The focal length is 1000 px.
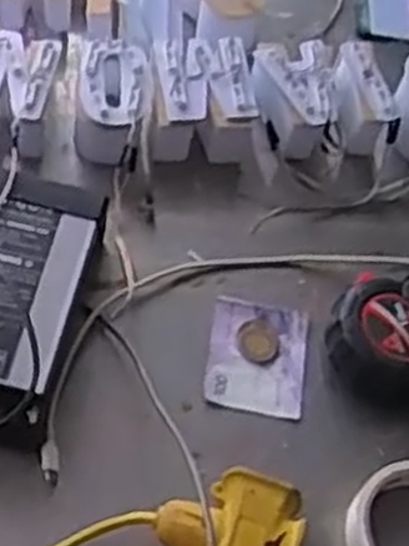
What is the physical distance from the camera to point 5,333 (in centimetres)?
61.2

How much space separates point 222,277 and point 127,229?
7.8 centimetres

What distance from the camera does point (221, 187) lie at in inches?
30.56

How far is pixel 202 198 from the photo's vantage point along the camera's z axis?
2.530ft

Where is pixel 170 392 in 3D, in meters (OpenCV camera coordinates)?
(-0.023, 0.080, 0.673)

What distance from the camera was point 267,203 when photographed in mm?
779

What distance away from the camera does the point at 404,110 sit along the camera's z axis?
790mm

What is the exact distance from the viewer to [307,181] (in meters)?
0.783

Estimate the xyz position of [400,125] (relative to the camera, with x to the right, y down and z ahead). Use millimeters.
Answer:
(149, -113, 784)

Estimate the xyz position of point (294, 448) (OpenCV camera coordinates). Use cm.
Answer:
(5.8, 11.4, 65.9)

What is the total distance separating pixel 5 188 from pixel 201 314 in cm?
16.2

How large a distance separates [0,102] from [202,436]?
28.5 cm

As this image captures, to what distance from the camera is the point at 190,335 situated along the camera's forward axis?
692 millimetres

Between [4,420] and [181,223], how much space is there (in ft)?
0.749

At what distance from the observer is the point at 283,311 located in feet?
2.335

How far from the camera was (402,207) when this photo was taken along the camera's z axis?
79.1 cm

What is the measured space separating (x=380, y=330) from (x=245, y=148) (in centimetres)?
18.6

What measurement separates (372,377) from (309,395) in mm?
43
